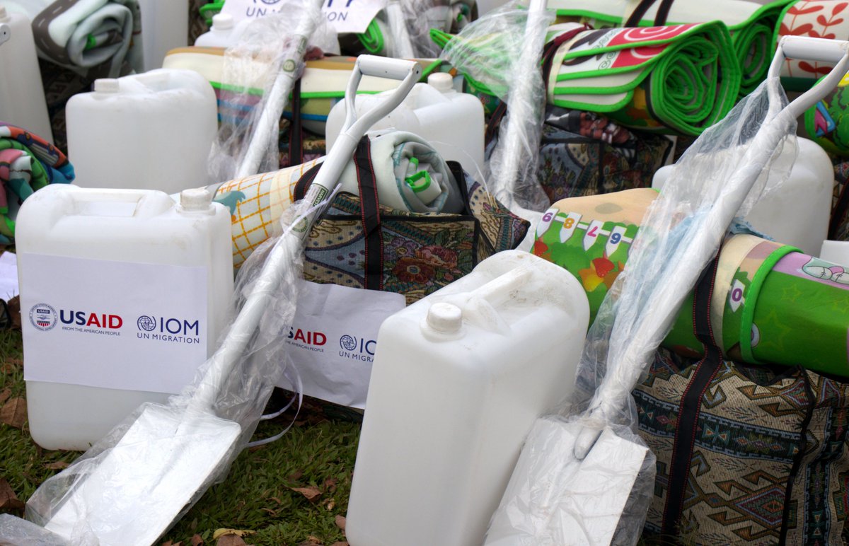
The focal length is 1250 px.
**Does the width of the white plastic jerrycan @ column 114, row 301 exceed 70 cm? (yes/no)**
no

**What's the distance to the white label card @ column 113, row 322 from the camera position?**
Approximately 193 cm.

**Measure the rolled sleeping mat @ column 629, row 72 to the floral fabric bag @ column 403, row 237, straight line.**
Looks like 71 cm.

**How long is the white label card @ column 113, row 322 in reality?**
Roughly 29 cm at its longest.

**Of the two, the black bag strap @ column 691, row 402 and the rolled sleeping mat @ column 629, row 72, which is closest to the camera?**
Should be the black bag strap.

